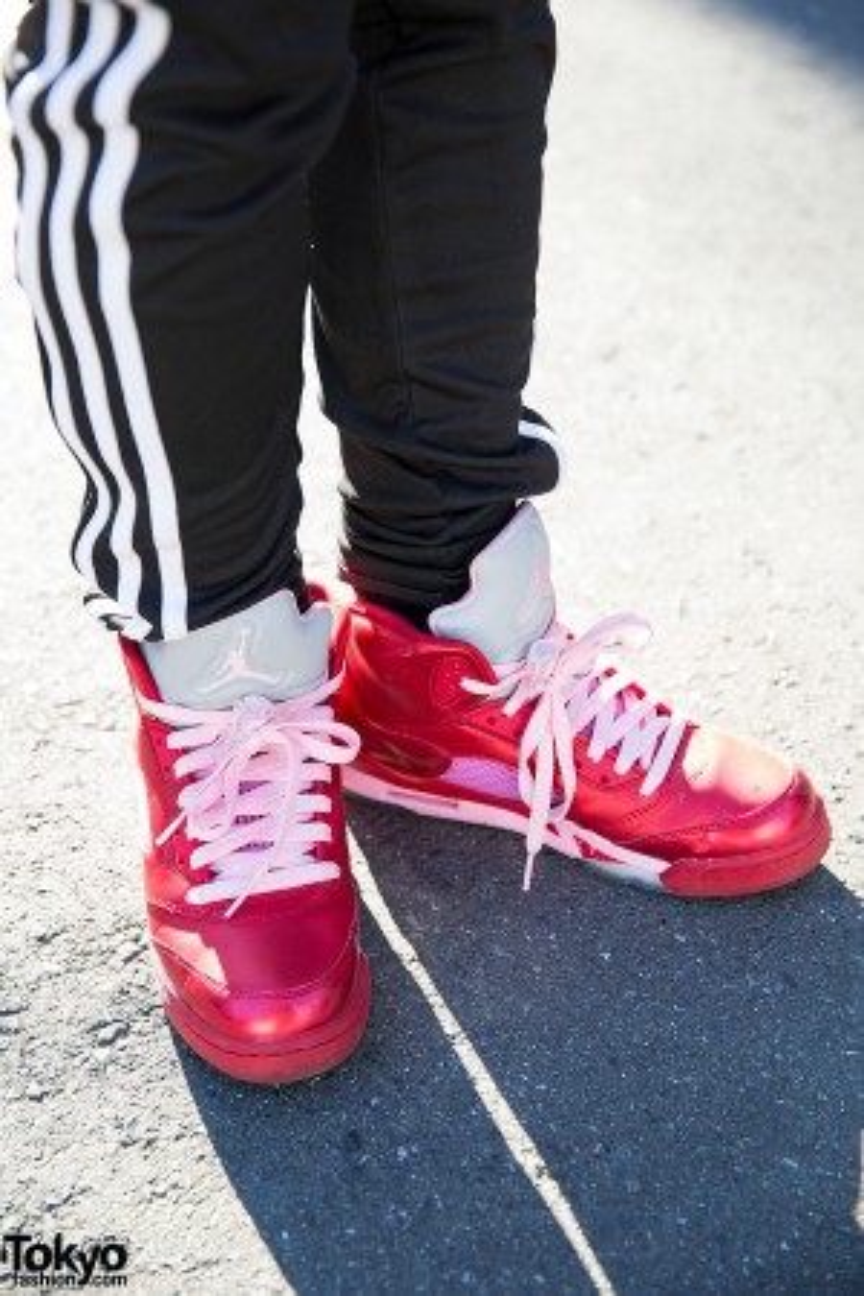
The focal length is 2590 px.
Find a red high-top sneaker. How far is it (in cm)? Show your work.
Position in the image: (565, 741)
Opposite edges: (352, 632), (813, 862)
Span in the image = √((813 − 352)² + (862 − 632)²) = 515 px
True span ≈ 27.0 cm
Depth = focal length × true span ÷ span in the image = 2590 × 27.0 ÷ 515 = 135.8 cm
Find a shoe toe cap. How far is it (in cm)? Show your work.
Position in the image: (257, 980)
Opposite edges: (162, 977), (352, 983)
Span in the image = √((352 − 162)² + (983 − 977)²) = 190 px
True span ≈ 9.2 cm
Depth = focal length × true span ÷ span in the image = 2590 × 9.2 ÷ 190 = 125.4 cm
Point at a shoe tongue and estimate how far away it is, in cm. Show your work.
Position in the image: (246, 655)
Opposite edges: (154, 678), (329, 635)
Span in the image = √((329 − 154)² + (678 − 635)²) = 180 px
True span ≈ 8.9 cm
Depth = focal length × true span ÷ span in the image = 2590 × 8.9 ÷ 180 = 128.1 cm
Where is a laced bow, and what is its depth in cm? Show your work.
Position in the image: (580, 709)
Opposite edges: (525, 888), (617, 614)
Span in the image = √((617 − 525)² + (888 − 614)²) = 289 px
True span ≈ 15.2 cm
Depth = focal length × true span ÷ span in the image = 2590 × 15.2 ÷ 289 = 136.2 cm
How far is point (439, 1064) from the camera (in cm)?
127.3
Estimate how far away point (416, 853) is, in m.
1.39
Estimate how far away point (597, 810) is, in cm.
136.5
